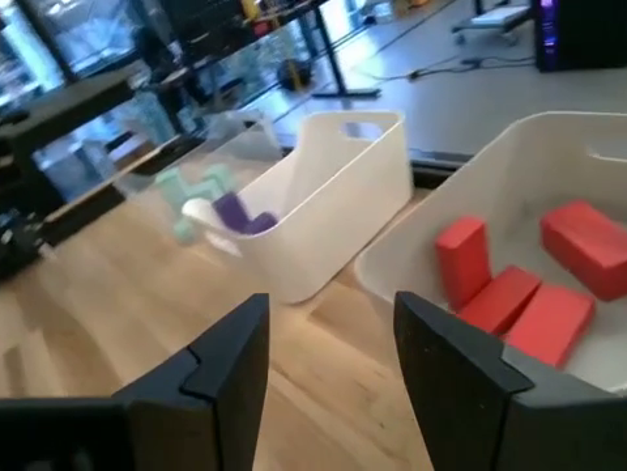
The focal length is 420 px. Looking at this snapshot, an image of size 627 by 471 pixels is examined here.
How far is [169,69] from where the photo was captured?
269.5 centimetres

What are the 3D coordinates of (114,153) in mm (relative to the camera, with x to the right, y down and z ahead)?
(-1614, -660, 3360)

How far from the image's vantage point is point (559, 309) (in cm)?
24.8

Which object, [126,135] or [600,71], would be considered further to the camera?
[126,135]

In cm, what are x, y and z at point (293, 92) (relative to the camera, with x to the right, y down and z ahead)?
(-18.9, -131.3, 389.2)

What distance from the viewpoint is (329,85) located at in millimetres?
3764

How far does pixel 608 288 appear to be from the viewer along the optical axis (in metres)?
0.254

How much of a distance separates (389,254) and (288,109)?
11.596 feet

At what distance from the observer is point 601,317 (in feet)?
0.838

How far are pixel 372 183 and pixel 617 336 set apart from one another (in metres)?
0.203

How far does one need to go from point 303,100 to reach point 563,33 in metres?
1.942

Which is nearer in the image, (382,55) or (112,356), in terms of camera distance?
(112,356)

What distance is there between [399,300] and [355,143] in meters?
0.371

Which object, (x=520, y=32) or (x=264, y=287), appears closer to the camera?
(x=264, y=287)

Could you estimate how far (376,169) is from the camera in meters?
0.370

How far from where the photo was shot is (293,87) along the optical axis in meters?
3.954

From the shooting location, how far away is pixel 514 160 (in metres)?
0.306

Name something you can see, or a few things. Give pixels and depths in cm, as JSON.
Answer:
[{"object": "red blocks", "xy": [537, 283], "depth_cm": 26.8}]
